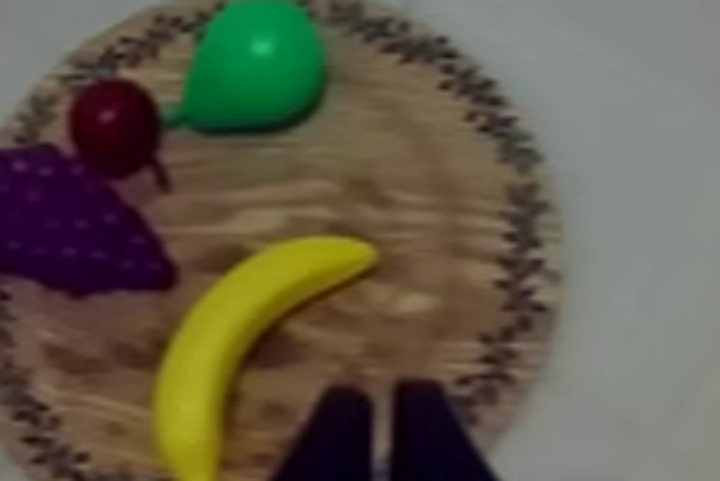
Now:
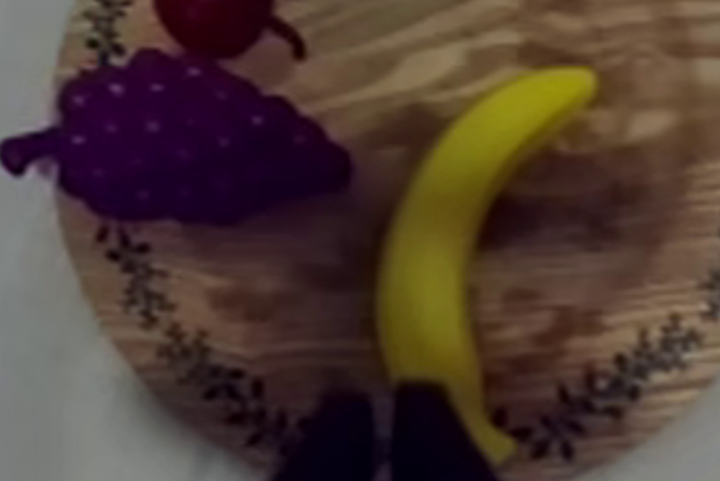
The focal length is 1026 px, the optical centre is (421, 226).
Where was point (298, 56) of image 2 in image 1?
[163, 190]
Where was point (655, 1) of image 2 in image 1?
[446, 210]
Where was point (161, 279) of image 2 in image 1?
[11, 323]
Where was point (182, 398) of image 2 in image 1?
out of view
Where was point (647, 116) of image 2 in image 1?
[415, 296]
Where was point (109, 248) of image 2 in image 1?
out of view
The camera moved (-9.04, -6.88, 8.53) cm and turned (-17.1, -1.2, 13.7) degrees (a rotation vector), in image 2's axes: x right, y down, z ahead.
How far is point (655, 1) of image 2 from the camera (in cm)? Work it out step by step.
In image 1: (446, 210)
Lens distortion: too large to triangulate
Estimated depth ≈ 39.4 cm
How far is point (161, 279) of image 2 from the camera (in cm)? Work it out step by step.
In image 1: (11, 323)
Lens distortion: too large to triangulate
Estimated depth ≈ 39.3 cm
